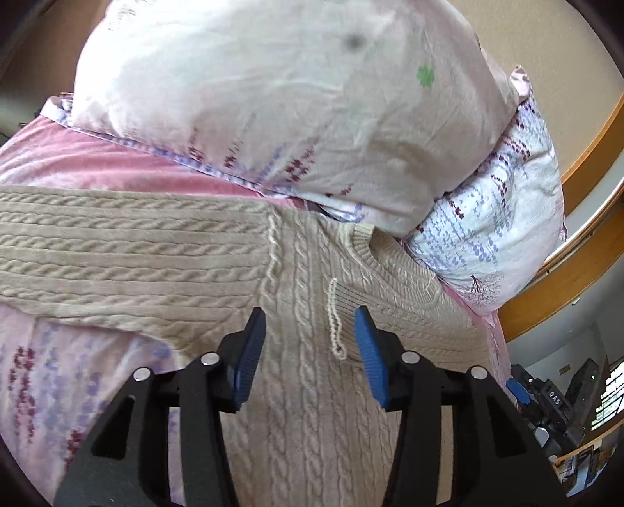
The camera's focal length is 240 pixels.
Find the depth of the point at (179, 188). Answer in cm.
20.3 cm, roughly.
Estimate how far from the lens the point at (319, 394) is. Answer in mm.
158 mm.
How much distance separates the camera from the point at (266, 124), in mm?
Depth: 177 mm.
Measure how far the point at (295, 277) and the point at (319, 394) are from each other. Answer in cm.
About 10.3 cm, straight-line.
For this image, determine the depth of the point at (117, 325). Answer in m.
Roughly 0.100 m.
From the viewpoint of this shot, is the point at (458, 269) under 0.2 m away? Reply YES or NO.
NO
